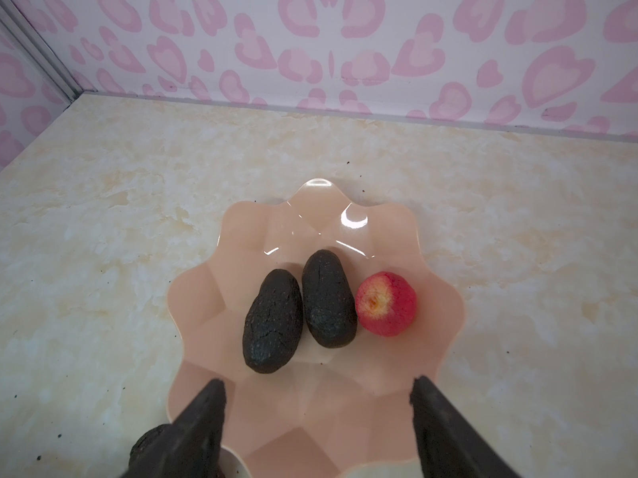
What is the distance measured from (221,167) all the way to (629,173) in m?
0.55

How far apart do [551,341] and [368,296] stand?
0.612 feet

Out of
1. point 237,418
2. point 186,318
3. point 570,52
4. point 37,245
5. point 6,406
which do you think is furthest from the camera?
point 37,245

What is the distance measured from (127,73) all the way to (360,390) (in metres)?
0.68

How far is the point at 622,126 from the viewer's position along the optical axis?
0.39m

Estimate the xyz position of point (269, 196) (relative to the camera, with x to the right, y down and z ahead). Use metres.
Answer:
(-0.070, -0.055, 0.375)

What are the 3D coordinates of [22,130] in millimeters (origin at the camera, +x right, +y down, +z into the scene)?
(-606, -208, 539)

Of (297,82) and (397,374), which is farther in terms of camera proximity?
(297,82)

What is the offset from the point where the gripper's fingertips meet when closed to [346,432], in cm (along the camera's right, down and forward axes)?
(2.3, 8.8, 11.1)

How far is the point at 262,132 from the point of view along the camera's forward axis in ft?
1.45

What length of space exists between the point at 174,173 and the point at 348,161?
0.882ft

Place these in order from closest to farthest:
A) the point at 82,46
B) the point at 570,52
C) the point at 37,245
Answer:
the point at 570,52 < the point at 37,245 < the point at 82,46

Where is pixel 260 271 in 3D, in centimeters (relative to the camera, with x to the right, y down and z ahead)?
(-6.5, 3.4, 29.8)

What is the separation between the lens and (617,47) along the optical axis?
1.055 ft

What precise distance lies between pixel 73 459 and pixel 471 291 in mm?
414

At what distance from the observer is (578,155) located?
1.184ft

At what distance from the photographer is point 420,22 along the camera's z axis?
351 mm

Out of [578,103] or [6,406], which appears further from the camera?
[578,103]

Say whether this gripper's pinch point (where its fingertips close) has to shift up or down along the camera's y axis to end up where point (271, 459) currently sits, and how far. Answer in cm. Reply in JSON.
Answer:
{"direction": "down", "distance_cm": 9.6}

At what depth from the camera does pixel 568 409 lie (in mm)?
231

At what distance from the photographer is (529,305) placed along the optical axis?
0.27 meters

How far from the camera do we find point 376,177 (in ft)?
1.23

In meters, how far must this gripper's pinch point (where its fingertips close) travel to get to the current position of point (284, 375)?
0.17

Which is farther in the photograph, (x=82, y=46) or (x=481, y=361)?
(x=82, y=46)

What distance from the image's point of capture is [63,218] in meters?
0.39

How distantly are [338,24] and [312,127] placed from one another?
0.437ft

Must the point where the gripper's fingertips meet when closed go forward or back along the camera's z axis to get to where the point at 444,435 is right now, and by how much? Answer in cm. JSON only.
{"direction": "back", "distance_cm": 2.5}
